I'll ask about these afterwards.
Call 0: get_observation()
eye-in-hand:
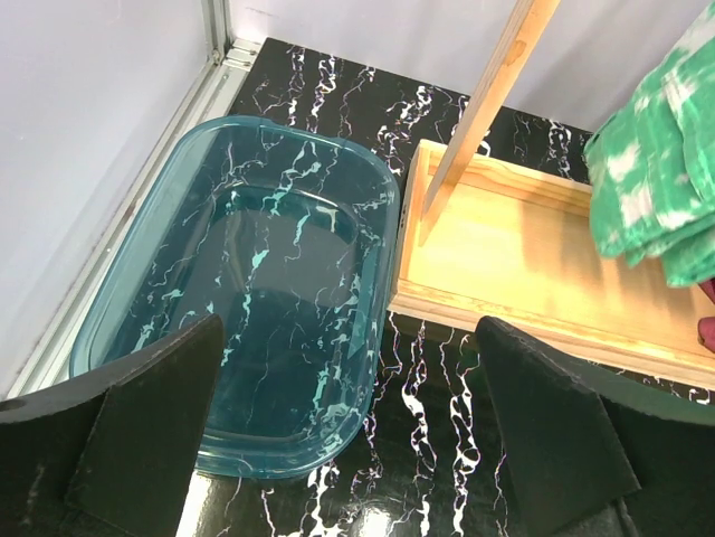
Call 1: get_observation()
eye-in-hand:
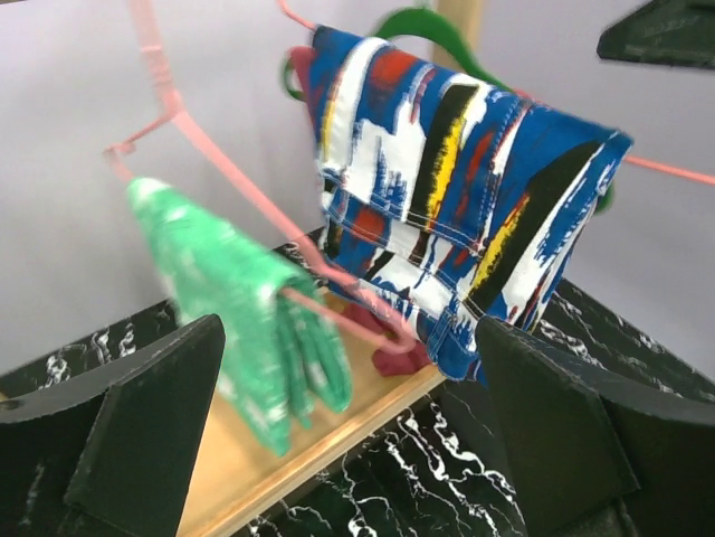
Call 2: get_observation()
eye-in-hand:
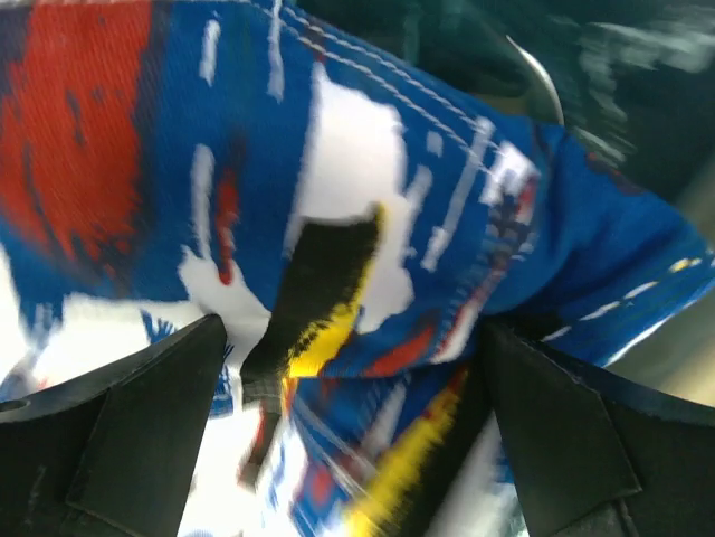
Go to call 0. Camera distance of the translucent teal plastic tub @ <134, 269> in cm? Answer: 43.4 centimetres
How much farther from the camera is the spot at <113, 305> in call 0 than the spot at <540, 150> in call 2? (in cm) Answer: 27.9 centimetres
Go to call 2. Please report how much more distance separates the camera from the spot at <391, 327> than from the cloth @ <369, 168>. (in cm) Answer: 2.2 centimetres
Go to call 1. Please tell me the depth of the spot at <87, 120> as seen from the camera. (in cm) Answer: 55.2 centimetres
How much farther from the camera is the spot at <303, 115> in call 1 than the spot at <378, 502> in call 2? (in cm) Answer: 60.0 centimetres
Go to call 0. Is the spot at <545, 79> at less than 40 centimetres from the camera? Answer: no
